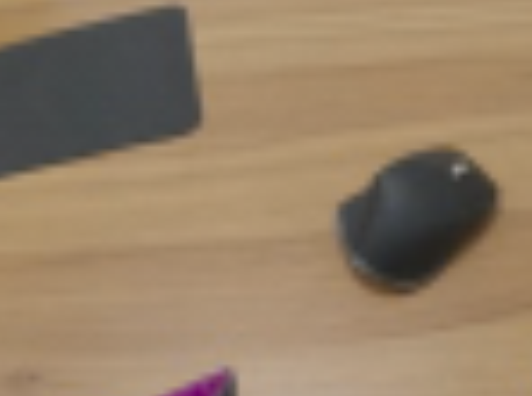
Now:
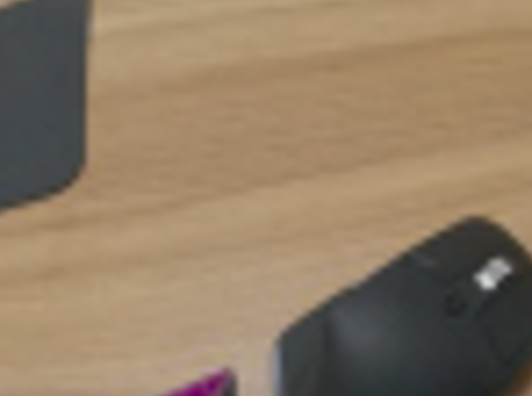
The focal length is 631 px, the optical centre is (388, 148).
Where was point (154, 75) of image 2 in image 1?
[245, 70]
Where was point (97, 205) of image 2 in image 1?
[214, 141]
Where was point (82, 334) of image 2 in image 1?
[210, 210]
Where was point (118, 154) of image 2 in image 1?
[226, 114]
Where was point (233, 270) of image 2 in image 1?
[307, 176]
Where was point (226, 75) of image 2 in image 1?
[294, 73]
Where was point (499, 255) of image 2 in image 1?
[463, 163]
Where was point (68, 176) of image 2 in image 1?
[190, 124]
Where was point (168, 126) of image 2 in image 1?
[259, 99]
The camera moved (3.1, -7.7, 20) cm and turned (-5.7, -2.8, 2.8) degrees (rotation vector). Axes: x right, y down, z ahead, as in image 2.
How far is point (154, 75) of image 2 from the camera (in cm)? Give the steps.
In image 1: (245, 70)
Lens distortion: too large to triangulate
Depth ≈ 35.1 cm
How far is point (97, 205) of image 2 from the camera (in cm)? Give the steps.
In image 1: (214, 141)
Lens distortion: too large to triangulate
Depth ≈ 29.3 cm
